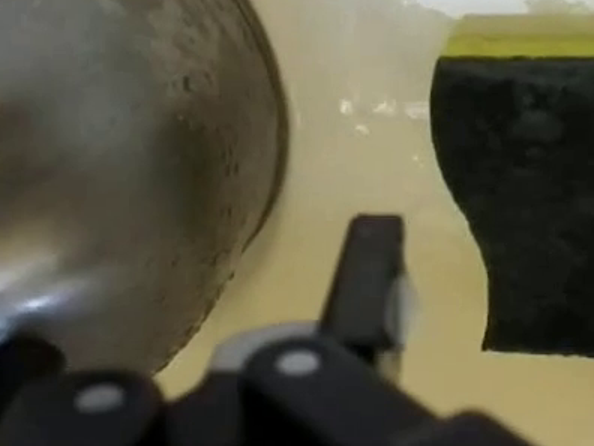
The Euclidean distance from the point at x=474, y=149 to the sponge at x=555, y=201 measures 1.2 inches.
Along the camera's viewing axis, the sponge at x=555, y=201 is 13.7 inches out.
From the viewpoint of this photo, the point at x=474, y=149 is 13.7 inches away.
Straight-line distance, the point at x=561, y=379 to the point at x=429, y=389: 2.2 inches.
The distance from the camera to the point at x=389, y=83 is 14.8 inches.
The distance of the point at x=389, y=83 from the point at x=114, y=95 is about 3.9 inches.
